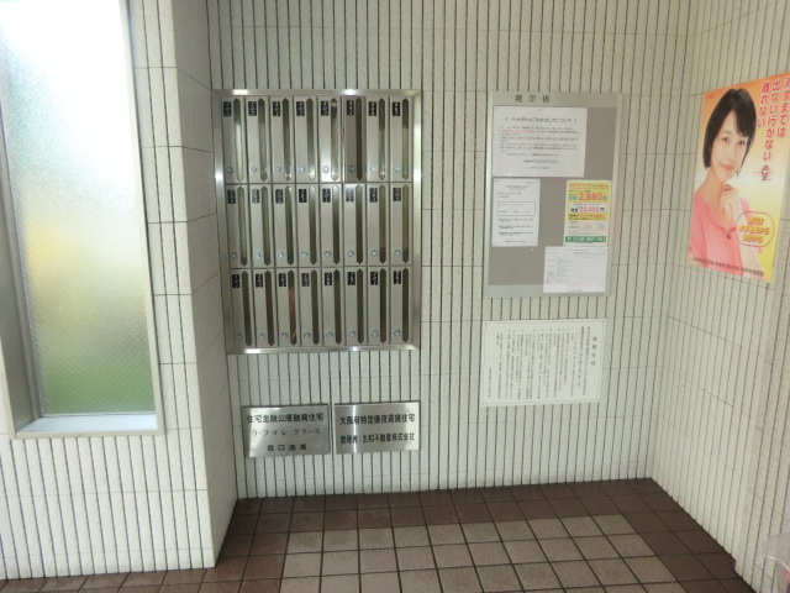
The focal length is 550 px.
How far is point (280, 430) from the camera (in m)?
2.558
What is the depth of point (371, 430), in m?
2.592
